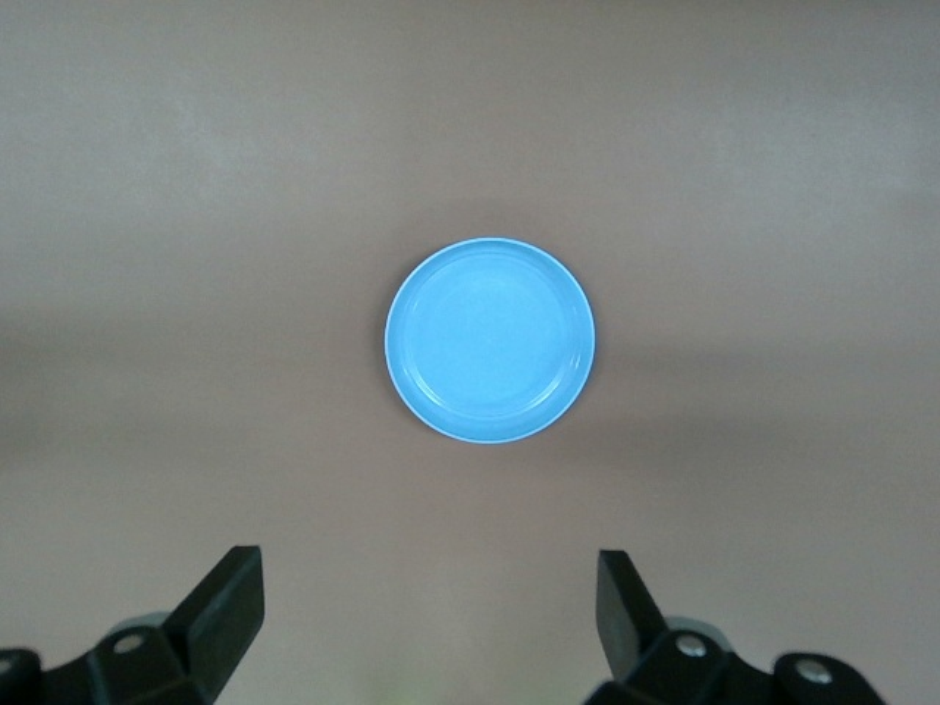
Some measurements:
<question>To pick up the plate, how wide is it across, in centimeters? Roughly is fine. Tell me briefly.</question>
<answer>20 cm, roughly.</answer>
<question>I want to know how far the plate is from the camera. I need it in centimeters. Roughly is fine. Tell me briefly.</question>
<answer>The plate sits about 54 cm away.</answer>
